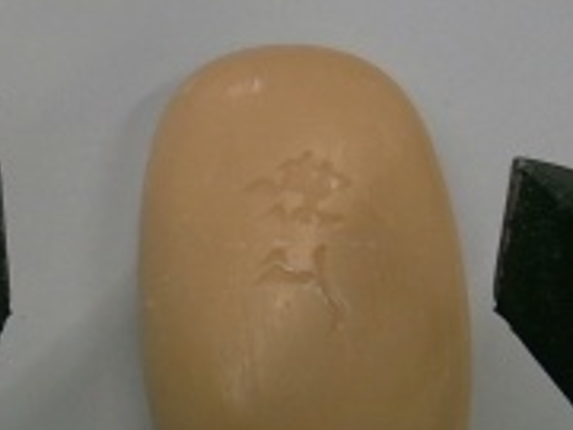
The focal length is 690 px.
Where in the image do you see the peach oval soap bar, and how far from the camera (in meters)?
(304, 307), 0.117 meters

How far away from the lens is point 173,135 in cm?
13.3

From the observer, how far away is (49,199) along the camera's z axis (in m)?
0.146

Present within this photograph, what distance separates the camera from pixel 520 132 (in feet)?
0.533

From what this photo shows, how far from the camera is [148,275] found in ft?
0.409

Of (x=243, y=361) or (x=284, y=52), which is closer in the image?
(x=243, y=361)

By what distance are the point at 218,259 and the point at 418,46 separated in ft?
0.266

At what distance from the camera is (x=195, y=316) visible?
0.386 ft

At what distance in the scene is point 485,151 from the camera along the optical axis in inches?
6.29

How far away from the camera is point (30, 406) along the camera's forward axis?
0.130 meters

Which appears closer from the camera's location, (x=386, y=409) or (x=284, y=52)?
(x=386, y=409)

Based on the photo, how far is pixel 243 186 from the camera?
12.5 cm

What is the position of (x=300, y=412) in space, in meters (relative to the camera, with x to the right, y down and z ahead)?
(0.002, 0.031, 0.113)

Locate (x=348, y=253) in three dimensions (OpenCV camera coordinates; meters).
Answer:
(0.010, 0.006, 0.121)

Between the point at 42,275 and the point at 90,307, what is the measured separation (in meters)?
0.012

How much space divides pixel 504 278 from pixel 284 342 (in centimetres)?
3.7

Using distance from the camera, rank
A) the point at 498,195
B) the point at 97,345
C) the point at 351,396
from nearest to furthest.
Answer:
1. the point at 351,396
2. the point at 97,345
3. the point at 498,195

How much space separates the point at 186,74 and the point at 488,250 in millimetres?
77
